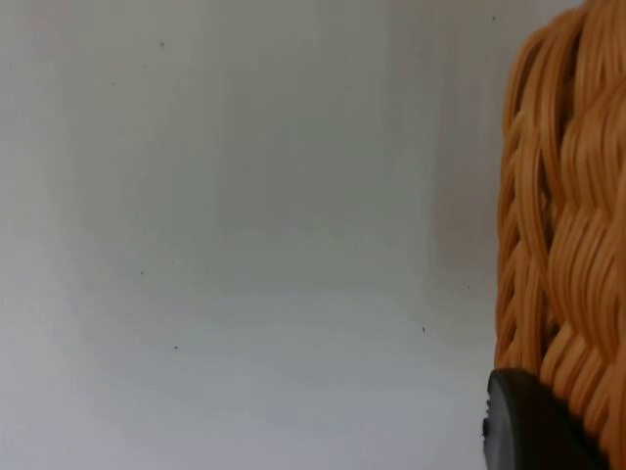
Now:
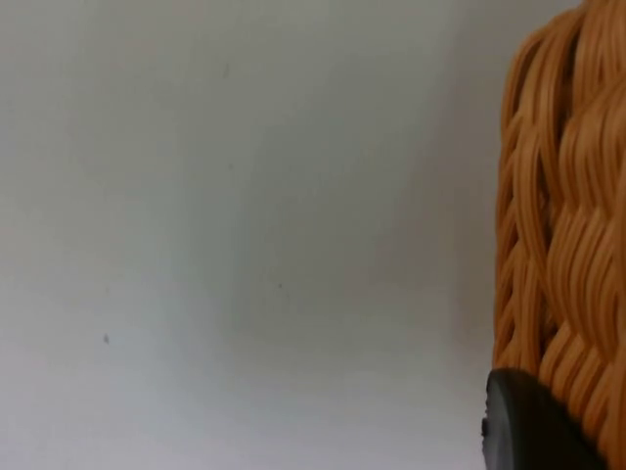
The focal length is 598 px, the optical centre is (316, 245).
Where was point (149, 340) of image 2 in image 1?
[37, 116]
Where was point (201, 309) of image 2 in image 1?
[84, 79]
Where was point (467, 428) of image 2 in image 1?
[394, 174]
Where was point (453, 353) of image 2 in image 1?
[368, 100]
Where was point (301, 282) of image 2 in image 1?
[188, 39]
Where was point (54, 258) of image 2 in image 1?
out of view
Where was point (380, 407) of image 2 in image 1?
[300, 163]
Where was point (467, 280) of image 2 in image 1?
[371, 19]
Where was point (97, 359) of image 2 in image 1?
out of view
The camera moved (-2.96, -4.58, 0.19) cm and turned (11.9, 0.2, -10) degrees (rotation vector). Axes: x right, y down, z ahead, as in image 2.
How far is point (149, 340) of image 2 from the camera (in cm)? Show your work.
Match in image 1: (37, 116)
Lens distortion: small
Corrected for the turn = (37, 116) rotated by (-11.9, -0.2, 10) degrees = (58, 196)
Parallax in y = 196 - 340 = -144 px
Pixels from centre = 196 - 245 = -49 px
Depth = (focal length * move down - pixels from centre * move ahead) / parallax = (598 * (-4.58) - (-49) * 0.19) / (-144) = (-2738.84 - (-9.31)) / (-144) = -2729.53 / (-144) = 19.0 cm
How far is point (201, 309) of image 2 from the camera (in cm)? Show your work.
Match in image 1: (84, 79)
Lens distortion: small
Corrected for the turn = (84, 79) rotated by (-11.9, -0.2, 10) degrees = (112, 171)
Parallax in y = 171 - 309 = -138 px
Pixels from centre = 171 - 245 = -74 px
Depth = (focal length * move down - pixels from centre * move ahead) / parallax = (598 * (-4.58) - (-74) * 0.19) / (-138) = (-2738.84 - (-14.06)) / (-138) = -2724.78 / (-138) = 19.7 cm
